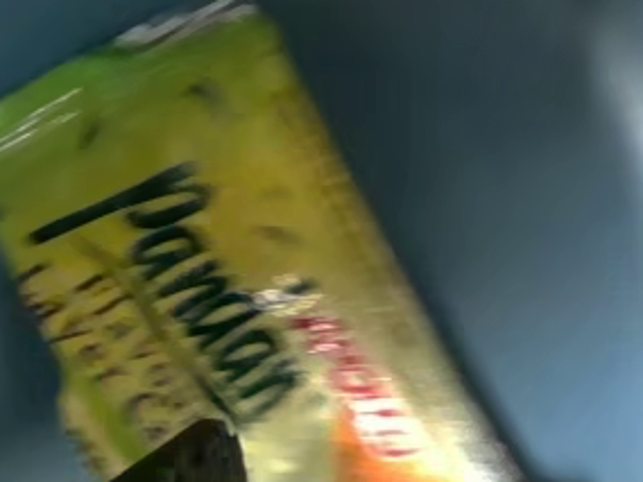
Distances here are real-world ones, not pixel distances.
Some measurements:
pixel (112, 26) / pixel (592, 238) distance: 4 in.
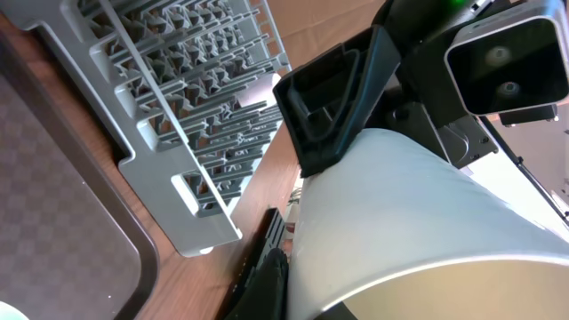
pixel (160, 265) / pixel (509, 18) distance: 15 in.
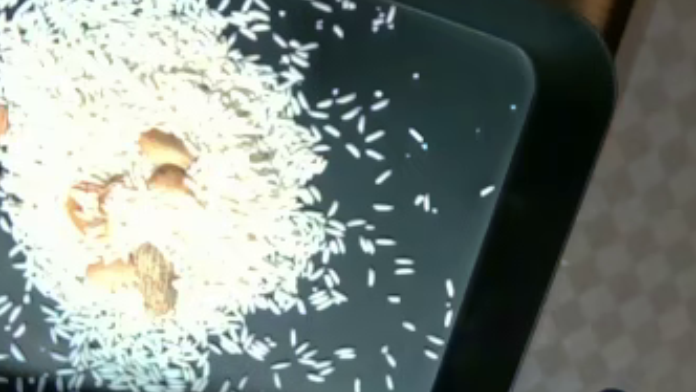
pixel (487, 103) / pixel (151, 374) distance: 6 in.
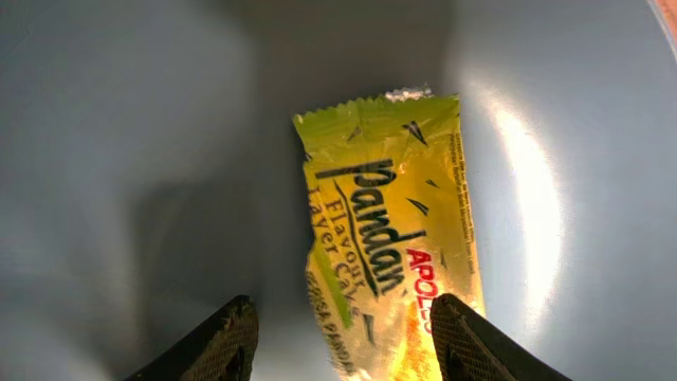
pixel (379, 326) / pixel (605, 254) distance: 3 in.
